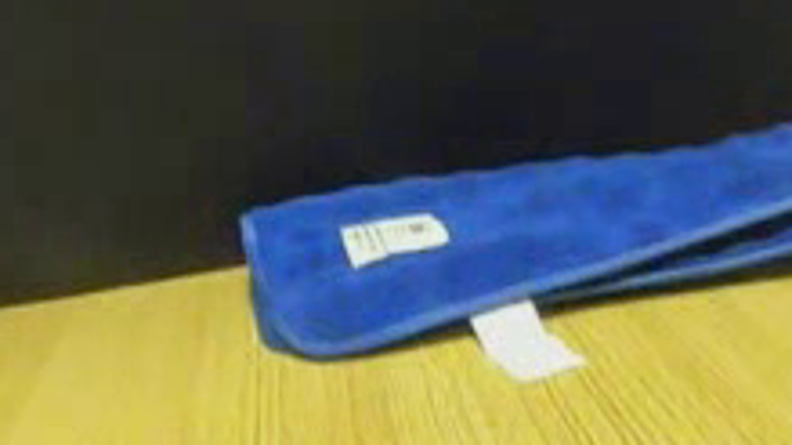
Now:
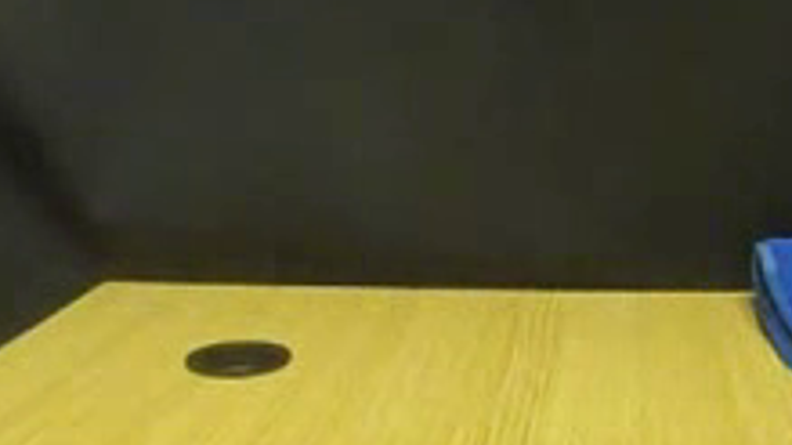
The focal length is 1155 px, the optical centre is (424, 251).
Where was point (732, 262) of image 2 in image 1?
[225, 241]
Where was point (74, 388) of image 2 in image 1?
out of view
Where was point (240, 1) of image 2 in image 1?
out of view
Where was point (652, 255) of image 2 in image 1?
[149, 248]
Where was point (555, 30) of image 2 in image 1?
out of view
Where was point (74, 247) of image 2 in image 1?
out of view
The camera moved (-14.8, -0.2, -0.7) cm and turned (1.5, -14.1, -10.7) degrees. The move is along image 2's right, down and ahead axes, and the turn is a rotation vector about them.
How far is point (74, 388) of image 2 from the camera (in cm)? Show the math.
Same point in image 1: out of view, so can't triangulate
Depth ~ 60.5 cm
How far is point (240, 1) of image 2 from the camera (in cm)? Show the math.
Same point in image 1: out of view, so can't triangulate
Depth ~ 68.6 cm
